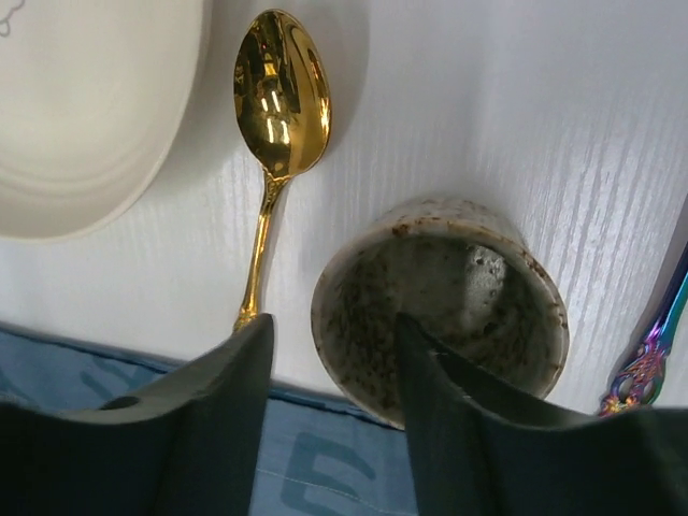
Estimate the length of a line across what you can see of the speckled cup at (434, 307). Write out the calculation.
True span ≈ 6.4 cm
Opposite edges: (313, 334), (552, 282)
Span in the image = √((552 - 313)² + (334 - 282)²) = 245 px
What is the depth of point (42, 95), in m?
0.164
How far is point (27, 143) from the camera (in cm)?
17.6
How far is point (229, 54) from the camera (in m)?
0.140
